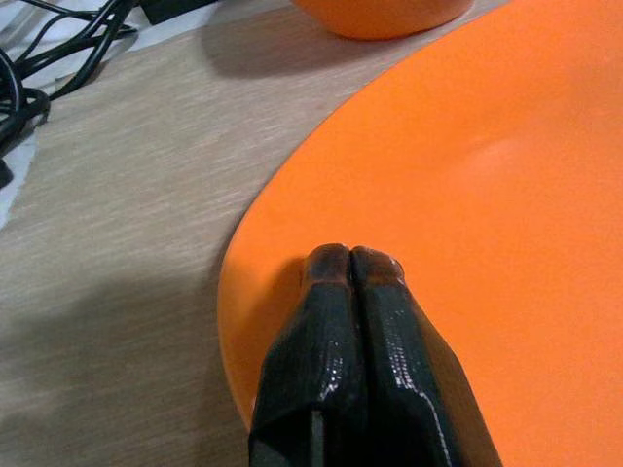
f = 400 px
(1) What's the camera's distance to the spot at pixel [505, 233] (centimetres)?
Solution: Depth: 11.5 cm.
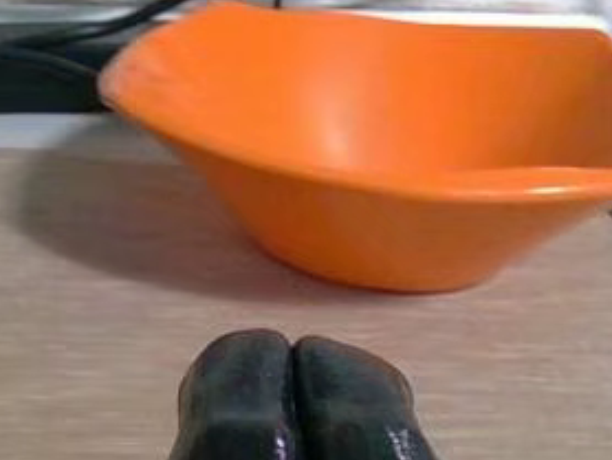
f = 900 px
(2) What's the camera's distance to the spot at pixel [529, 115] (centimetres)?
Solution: Depth: 35.5 cm.
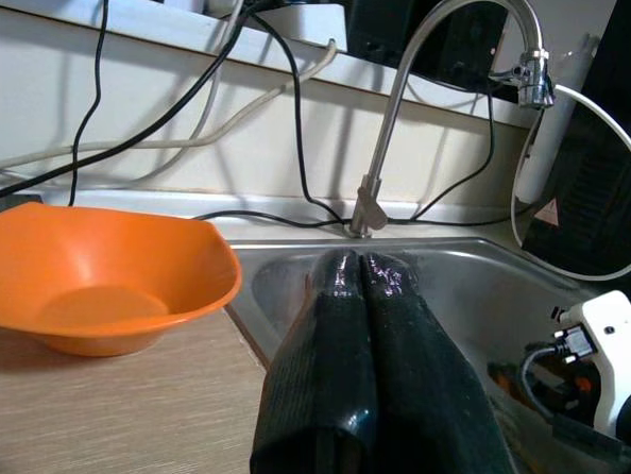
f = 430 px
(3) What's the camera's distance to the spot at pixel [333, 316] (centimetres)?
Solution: Depth: 6.9 cm.
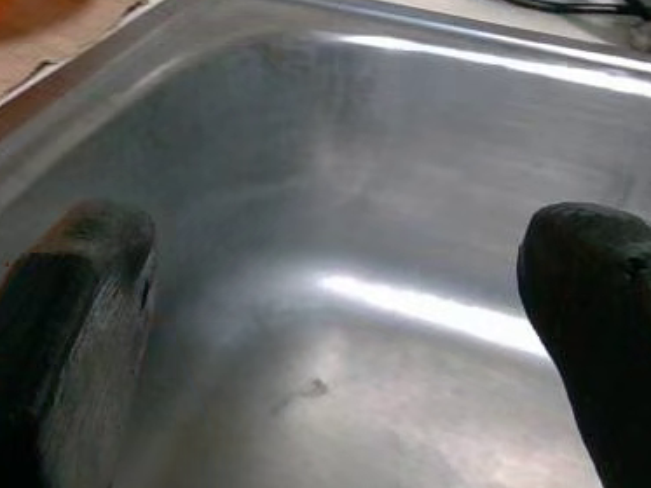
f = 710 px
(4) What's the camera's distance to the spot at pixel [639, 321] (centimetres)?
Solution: Depth: 7.6 cm.
